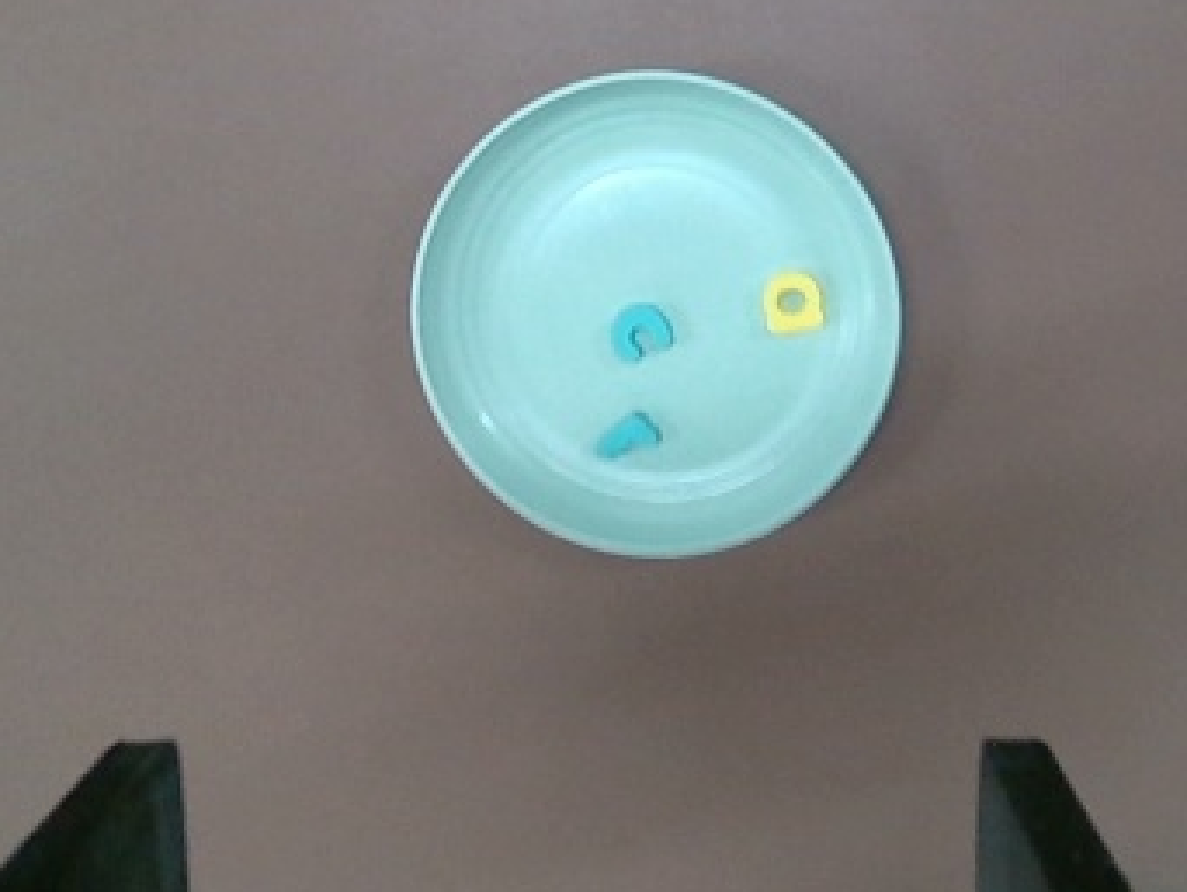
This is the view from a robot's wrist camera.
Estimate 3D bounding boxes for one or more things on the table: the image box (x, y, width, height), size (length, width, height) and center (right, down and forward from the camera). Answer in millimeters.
- light green plate: [410, 73, 492, 486], [192, 192, 22], [25, -54, 552] mm

